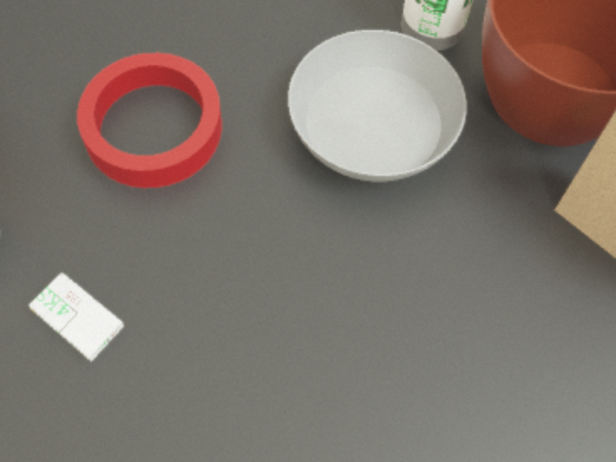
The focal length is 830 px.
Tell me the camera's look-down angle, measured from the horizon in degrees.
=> 64 degrees
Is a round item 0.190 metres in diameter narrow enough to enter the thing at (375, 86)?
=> no
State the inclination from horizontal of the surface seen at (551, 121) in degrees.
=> 79 degrees
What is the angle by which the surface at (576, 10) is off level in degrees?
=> 74 degrees
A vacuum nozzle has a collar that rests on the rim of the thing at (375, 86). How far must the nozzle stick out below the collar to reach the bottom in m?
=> 0.027 metres
